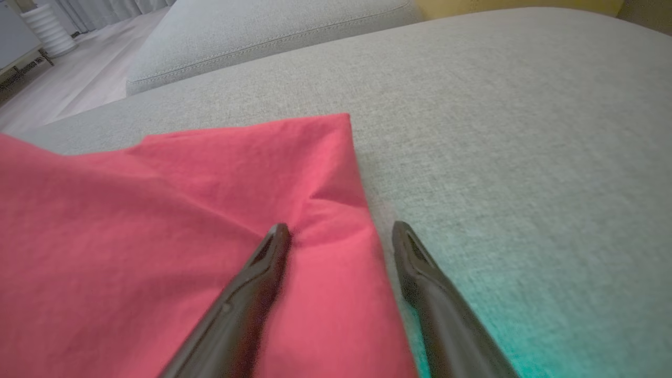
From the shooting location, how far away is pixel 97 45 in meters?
2.101

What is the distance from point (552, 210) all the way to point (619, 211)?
0.081ft

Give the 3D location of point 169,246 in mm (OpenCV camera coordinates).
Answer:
(-65, 14, 99)

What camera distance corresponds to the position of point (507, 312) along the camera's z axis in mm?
78

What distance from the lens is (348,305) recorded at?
0.077m

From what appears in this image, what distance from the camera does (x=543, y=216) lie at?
97 millimetres

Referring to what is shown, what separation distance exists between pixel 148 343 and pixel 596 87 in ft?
0.829

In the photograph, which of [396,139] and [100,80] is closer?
[396,139]

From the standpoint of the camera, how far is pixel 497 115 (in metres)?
0.137

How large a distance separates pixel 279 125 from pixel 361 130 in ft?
0.158

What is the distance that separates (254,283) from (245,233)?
3.3 centimetres

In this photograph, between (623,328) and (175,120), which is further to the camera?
(175,120)

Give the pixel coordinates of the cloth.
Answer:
(157,220)

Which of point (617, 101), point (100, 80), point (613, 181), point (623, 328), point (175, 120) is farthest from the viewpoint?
point (100, 80)

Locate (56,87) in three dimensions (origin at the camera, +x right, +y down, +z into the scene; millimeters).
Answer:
(-1838, -811, 1593)

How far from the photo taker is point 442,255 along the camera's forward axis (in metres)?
0.093

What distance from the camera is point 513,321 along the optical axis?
7.6 centimetres

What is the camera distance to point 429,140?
0.431ft
